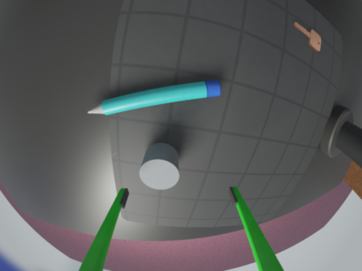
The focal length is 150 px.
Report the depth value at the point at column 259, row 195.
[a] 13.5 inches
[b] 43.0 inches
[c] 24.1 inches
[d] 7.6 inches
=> d
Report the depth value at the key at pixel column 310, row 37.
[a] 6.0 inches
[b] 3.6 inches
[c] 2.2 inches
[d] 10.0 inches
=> b
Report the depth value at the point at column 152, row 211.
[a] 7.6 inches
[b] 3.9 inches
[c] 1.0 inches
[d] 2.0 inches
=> a
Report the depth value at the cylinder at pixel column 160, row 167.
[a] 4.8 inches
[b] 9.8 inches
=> a
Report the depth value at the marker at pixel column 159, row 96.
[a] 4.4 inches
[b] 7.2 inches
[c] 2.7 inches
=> a
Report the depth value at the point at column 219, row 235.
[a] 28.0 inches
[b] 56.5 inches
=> b
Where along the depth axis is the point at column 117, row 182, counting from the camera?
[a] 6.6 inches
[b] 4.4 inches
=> a
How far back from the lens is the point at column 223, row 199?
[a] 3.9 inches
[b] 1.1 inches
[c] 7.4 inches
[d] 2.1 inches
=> c
